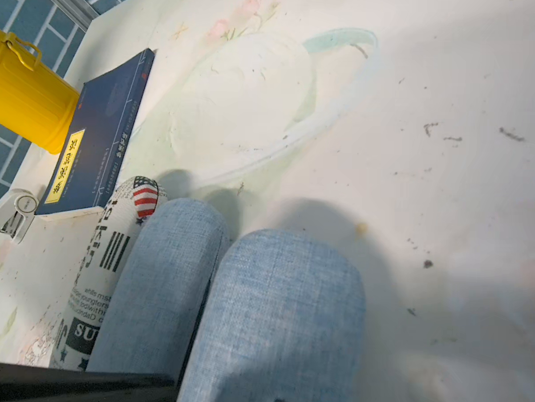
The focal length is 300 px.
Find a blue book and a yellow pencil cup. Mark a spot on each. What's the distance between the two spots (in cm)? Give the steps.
Blue book: at (82, 183), depth ~ 32.1 cm
Yellow pencil cup: at (8, 87), depth ~ 35.3 cm
Difference across the image ~ 15.3 cm
Depth difference = 35.3 - 32.1 = 3.2 cm
Straight-line distance = sqrt(difference across the image**2 + depth difference**2) = sqrt(15.3**2 + 3.2**2) = 15.6 cm
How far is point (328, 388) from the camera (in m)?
0.10
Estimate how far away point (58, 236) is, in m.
0.34
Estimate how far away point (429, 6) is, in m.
0.17
